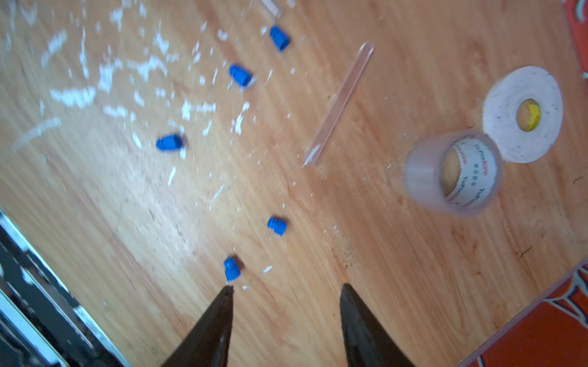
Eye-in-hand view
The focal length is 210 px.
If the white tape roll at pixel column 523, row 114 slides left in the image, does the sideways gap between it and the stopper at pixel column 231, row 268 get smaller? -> yes
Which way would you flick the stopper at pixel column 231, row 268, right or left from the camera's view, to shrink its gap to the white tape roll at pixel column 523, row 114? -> right
